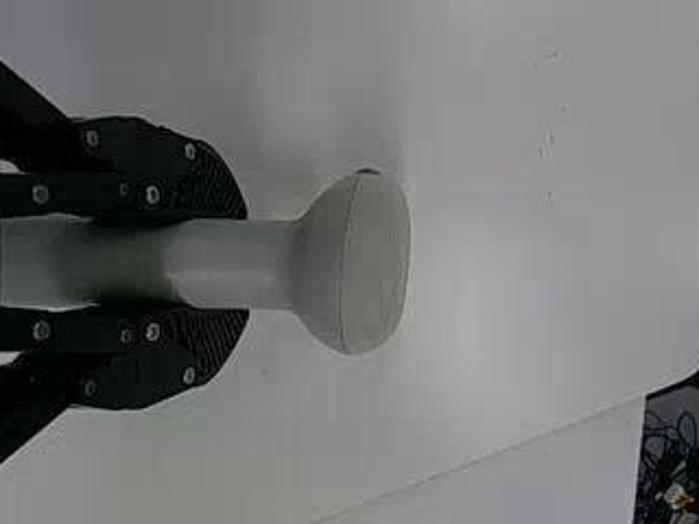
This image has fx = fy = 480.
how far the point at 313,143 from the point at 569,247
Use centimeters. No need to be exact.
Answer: Somewhere around 20 cm.
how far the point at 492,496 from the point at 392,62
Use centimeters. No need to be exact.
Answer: Somewhere around 33 cm.
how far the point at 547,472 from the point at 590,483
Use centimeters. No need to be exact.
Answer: Somewhere around 8 cm.
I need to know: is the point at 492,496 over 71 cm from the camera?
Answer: no
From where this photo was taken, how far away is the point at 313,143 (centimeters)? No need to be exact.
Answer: Looks like 24 cm.
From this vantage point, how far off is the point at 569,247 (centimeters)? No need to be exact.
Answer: Estimated at 32 cm.
